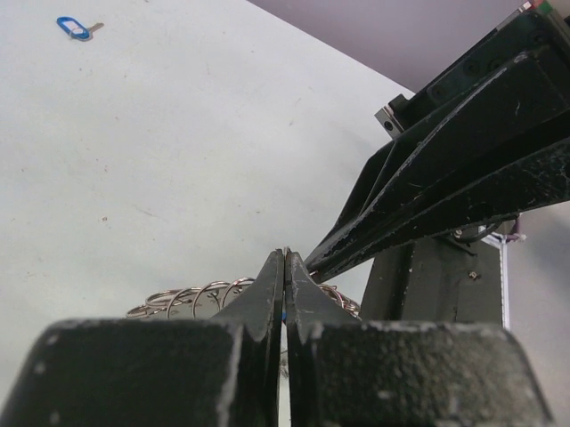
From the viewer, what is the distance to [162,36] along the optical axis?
501 mm

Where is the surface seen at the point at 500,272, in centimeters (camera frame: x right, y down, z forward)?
(26.4, 7.0, 42.7)

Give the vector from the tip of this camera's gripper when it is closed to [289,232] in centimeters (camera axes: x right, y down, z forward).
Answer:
(0.4, 0.0, 21.9)

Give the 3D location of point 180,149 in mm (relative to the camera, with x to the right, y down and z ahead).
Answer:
(-120, -74, 386)

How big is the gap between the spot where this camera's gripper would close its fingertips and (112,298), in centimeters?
19.2

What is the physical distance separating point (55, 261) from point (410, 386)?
317 mm

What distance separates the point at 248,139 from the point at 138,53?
0.639 ft

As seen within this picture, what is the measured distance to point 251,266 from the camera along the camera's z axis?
330 mm

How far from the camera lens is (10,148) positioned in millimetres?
322

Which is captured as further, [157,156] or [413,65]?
[413,65]

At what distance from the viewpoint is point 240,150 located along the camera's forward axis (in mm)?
415

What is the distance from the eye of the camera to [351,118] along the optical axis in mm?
530

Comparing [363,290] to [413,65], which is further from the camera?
[413,65]

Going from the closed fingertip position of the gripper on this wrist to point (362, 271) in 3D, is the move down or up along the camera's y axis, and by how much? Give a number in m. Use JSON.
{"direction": "down", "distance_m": 0.041}

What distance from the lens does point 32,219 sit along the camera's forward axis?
0.29 m

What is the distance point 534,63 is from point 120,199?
1.061ft

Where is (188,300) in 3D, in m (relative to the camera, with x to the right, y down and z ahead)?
(-0.083, 0.070, 0.290)

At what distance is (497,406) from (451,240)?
0.43 meters

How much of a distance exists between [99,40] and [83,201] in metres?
0.26

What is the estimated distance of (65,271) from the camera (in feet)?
0.90

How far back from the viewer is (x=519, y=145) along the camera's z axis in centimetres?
11.8

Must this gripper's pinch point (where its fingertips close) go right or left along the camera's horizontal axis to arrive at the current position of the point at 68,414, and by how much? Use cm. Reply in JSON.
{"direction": "left", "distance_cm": 1.7}

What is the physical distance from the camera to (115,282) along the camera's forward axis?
282mm

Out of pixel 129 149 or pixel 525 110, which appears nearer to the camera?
pixel 525 110

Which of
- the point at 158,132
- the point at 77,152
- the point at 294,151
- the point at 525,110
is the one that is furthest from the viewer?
the point at 294,151

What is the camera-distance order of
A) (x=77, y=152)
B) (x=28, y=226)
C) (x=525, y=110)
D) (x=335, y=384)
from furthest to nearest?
(x=77, y=152)
(x=28, y=226)
(x=525, y=110)
(x=335, y=384)
